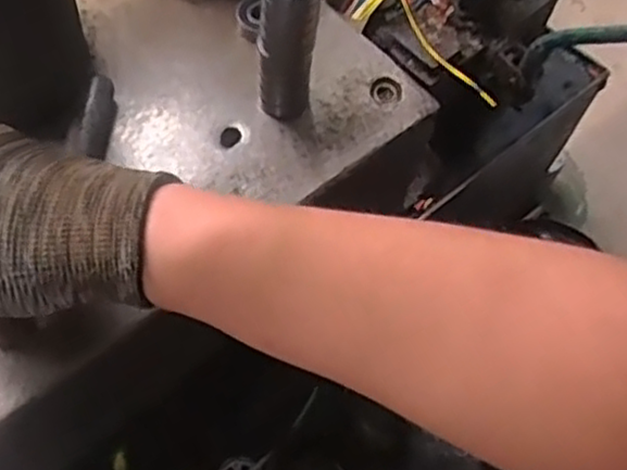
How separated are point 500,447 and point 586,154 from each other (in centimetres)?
76.1

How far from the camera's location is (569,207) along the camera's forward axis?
0.967m

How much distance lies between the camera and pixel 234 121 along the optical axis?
0.469 m

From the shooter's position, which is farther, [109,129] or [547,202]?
[547,202]

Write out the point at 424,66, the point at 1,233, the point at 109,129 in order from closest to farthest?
the point at 1,233 < the point at 109,129 < the point at 424,66

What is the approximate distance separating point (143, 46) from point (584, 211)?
0.654 metres

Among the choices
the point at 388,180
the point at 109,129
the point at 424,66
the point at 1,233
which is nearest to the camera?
the point at 1,233

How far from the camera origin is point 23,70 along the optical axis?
0.399 metres

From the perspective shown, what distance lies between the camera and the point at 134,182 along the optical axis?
30.7 cm

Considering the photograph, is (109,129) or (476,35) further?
(476,35)

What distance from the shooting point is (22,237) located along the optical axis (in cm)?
28.7

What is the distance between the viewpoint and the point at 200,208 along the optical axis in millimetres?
300

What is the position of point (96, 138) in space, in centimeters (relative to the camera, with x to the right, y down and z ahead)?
(-12.8, -5.7, 43.9)

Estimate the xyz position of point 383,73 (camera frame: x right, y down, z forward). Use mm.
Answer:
(43, -103, 491)

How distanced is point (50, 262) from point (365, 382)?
0.138 metres

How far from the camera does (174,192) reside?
1.018ft

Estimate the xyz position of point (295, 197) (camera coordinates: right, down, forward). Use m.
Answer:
(-0.011, -0.022, 0.446)

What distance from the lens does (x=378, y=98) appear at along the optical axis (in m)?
0.487

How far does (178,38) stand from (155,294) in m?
0.252

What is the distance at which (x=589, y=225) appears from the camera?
3.178ft

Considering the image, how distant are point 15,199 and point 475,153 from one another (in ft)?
1.621

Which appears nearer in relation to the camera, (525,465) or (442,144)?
(525,465)

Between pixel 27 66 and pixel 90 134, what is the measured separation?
54 mm
